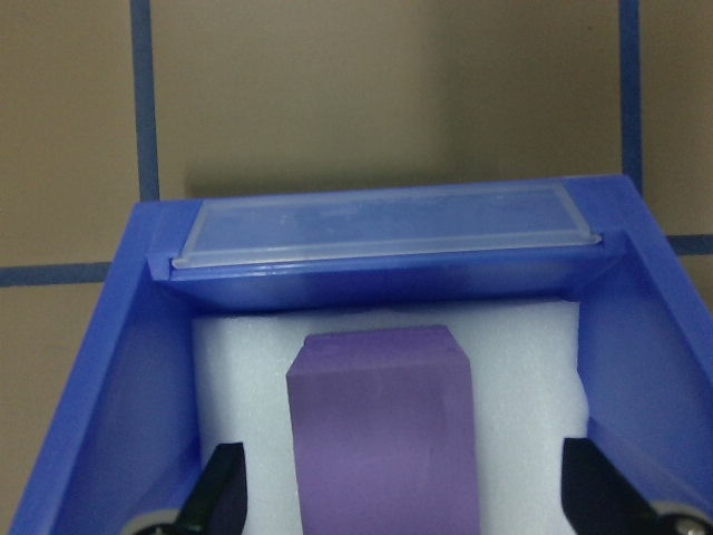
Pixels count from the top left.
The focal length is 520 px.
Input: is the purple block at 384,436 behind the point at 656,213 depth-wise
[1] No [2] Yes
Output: [1] No
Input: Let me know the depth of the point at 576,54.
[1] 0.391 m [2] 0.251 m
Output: [2] 0.251 m
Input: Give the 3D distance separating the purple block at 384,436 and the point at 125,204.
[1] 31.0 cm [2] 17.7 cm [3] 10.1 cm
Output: [2] 17.7 cm
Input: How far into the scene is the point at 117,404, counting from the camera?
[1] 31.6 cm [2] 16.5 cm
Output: [2] 16.5 cm
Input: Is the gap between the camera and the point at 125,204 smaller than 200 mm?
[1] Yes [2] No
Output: [2] No
